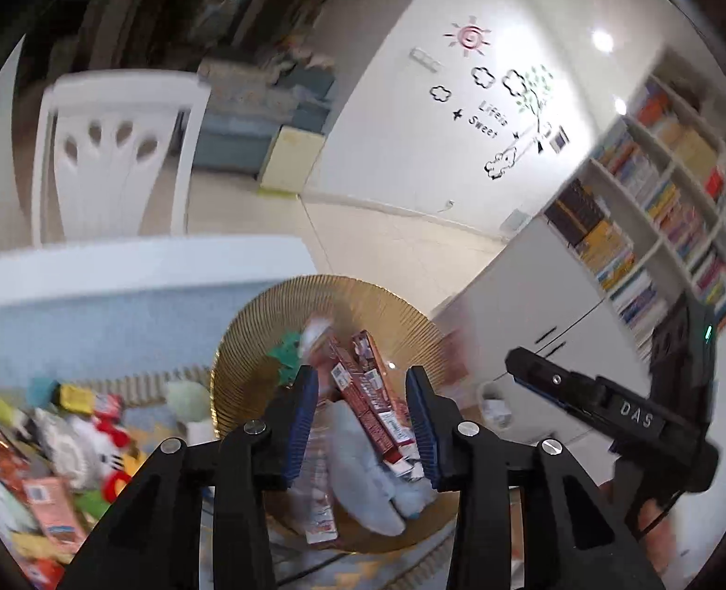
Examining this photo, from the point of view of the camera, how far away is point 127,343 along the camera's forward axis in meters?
0.204

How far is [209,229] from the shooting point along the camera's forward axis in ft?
4.356

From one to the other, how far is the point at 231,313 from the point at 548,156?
359.7 cm

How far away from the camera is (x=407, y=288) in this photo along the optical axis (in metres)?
1.793

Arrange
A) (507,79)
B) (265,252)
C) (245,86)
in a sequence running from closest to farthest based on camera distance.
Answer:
(265,252), (245,86), (507,79)

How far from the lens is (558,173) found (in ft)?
9.354

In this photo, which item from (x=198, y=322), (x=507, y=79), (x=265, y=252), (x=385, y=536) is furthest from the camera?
(x=507, y=79)

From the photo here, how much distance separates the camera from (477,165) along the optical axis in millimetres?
2326

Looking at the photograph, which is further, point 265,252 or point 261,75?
point 261,75

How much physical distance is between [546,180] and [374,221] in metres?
2.511

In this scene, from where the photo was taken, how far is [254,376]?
226 millimetres

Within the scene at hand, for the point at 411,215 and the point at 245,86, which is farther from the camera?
the point at 411,215

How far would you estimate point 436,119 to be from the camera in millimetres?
1776

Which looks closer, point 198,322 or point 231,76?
point 198,322

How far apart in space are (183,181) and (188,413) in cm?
43.4

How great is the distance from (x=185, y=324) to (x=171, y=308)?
25 mm

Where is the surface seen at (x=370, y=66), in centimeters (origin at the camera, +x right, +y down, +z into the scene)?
(4.8, -135.0, 130.3)

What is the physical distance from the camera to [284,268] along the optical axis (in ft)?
1.203

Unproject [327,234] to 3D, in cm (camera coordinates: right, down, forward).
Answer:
(-22.4, -38.0, 176.6)

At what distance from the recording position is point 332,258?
1.632 meters

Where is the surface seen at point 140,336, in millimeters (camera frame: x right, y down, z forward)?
(-217, 39, 216)

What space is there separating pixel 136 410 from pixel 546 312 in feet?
4.628

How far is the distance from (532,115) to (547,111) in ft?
0.832
